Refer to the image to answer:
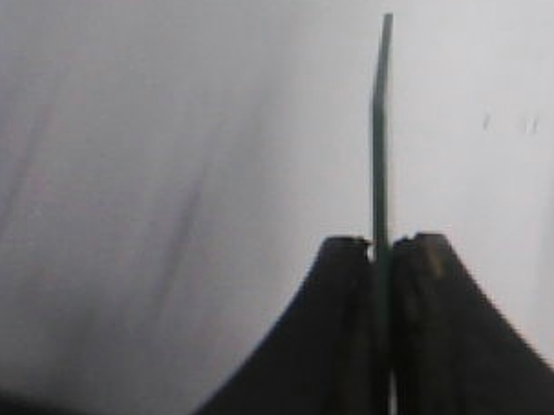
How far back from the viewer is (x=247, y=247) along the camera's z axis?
0.974 ft

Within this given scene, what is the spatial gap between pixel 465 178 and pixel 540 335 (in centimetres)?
5.5

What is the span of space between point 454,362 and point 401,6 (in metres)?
0.24

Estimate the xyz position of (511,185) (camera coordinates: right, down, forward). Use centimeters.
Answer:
(7.8, -0.7, 29.4)

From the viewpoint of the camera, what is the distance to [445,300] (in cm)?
9.8

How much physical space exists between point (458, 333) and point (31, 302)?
22.8 cm

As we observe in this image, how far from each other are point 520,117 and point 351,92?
0.192 feet

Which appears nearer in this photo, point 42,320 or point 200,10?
point 42,320

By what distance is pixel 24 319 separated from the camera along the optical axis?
297 millimetres

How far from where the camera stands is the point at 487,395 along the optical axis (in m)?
0.08

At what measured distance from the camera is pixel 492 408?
2.98 inches

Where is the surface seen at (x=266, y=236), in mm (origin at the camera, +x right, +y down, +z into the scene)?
(-3, 9, 297)

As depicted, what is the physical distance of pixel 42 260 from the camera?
30.1 cm

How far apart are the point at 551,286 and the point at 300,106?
4.01 inches

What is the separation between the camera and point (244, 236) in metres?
0.30

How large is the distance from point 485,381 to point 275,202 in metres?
0.22

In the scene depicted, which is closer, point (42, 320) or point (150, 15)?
point (42, 320)

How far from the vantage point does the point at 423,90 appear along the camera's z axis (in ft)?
1.00

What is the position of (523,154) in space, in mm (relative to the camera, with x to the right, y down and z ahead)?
(83, -17, 296)

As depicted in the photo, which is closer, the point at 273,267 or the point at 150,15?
the point at 273,267

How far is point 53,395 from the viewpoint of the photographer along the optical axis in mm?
291
